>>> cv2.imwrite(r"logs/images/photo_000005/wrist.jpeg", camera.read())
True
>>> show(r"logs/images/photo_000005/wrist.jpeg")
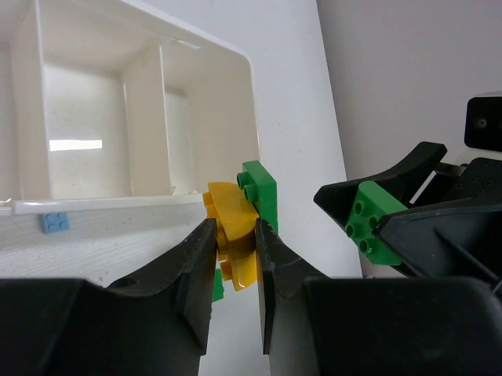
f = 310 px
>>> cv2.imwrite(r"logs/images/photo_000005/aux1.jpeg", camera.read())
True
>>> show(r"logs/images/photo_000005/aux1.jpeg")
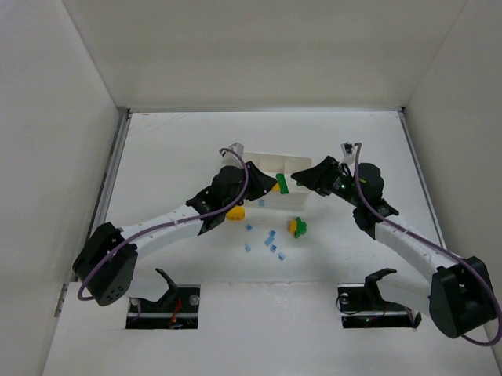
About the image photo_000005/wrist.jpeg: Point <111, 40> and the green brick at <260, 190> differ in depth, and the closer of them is the green brick at <260, 190>.
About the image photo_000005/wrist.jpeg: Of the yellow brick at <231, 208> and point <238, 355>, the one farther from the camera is point <238, 355>.
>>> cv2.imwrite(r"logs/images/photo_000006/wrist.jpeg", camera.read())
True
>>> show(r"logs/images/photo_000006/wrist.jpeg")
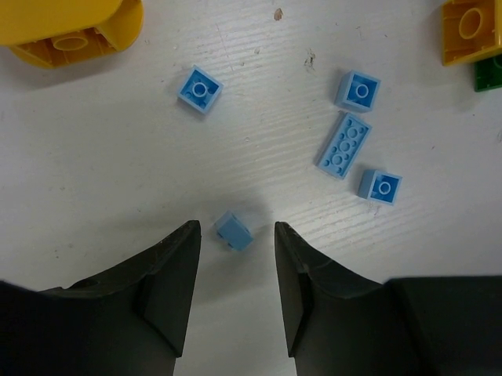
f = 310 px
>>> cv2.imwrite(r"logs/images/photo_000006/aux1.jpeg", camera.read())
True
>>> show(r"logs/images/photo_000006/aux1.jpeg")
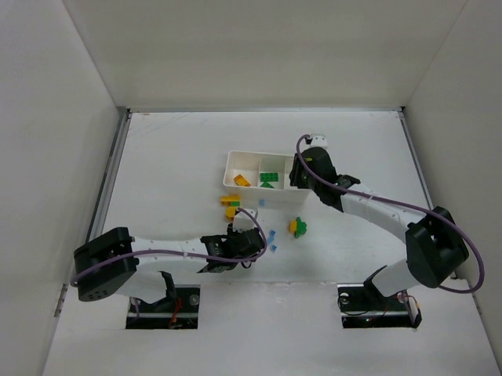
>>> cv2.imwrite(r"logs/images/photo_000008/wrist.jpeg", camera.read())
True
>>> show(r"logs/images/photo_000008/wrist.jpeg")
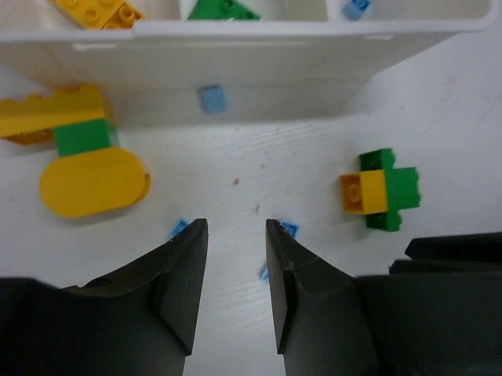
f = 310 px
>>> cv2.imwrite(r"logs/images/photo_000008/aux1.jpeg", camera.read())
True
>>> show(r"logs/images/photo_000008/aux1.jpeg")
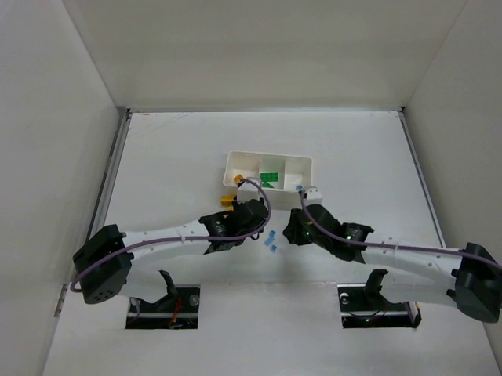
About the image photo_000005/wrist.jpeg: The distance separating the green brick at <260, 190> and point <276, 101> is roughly 38 centimetres.
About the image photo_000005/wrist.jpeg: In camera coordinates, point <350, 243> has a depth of 65 centimetres.
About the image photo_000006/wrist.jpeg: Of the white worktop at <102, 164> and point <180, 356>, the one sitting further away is the white worktop at <102, 164>.
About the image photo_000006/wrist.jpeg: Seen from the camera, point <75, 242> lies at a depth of 15 centimetres.
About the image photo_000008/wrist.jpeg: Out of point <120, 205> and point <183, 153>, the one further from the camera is point <183, 153>.
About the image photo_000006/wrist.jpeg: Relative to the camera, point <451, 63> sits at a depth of 16 centimetres.
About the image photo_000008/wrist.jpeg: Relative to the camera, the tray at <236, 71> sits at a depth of 20 centimetres.
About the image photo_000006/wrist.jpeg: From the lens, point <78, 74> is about 14 centimetres away.
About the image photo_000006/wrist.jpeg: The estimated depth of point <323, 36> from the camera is 15 centimetres.
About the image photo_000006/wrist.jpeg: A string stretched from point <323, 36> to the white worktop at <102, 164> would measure 13 centimetres.
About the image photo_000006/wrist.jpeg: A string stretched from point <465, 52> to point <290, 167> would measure 11 centimetres.
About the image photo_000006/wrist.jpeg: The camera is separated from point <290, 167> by 16 centimetres.
